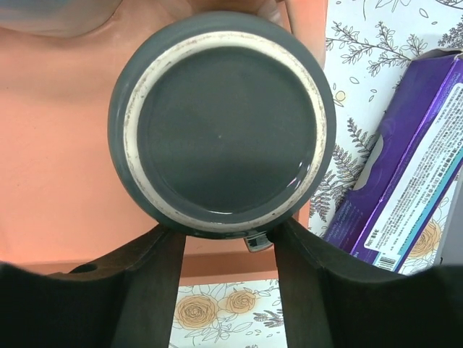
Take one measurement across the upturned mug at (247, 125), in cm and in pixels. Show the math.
True size ≈ 8.4 cm
Edge pixels: (108, 125), (336, 125)
Size in the image = 336 - 108 = 228 px
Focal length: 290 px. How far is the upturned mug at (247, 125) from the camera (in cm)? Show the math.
Distance from the camera = focal length × true size / size in the image = 290 × 8.4 / 228 = 10.7 cm
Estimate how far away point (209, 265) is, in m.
0.212
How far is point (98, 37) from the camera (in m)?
0.161
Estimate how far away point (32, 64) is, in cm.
16.1
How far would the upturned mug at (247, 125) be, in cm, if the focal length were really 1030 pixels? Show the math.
Distance from the camera = focal length × true size / size in the image = 1030 × 8.4 / 228 = 37.9 cm
